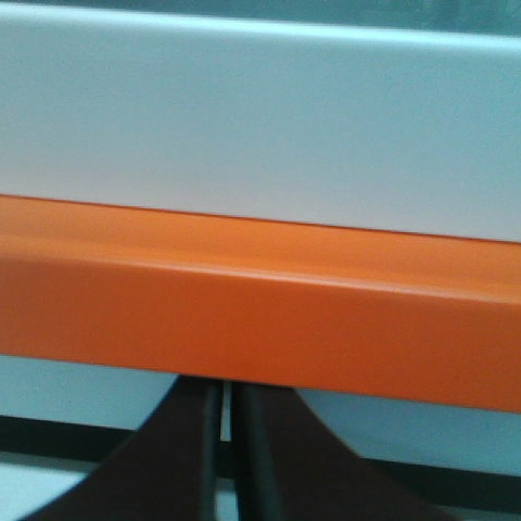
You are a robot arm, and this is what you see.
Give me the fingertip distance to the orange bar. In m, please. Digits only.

0.046

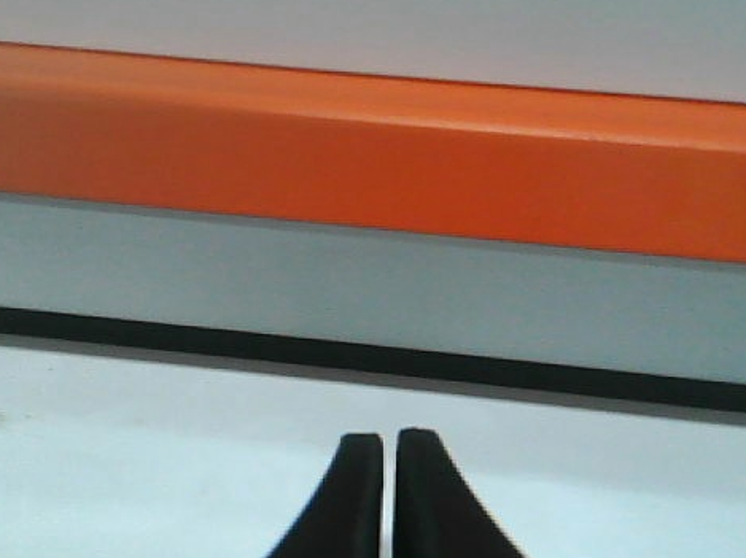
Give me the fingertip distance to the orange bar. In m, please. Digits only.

0.070

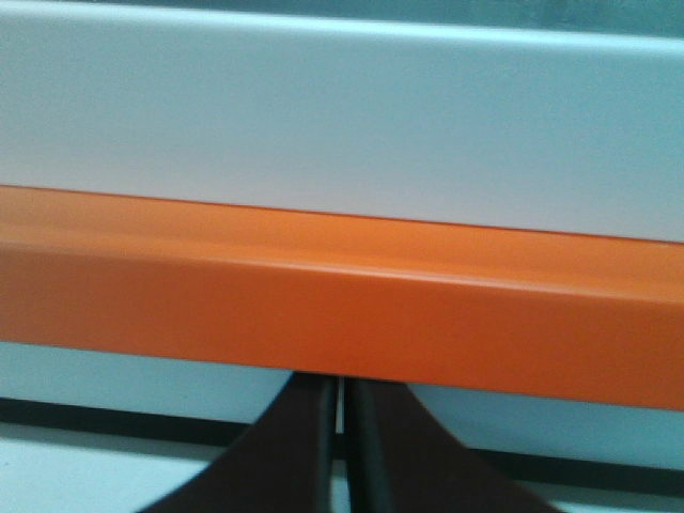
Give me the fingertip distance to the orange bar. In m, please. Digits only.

0.045

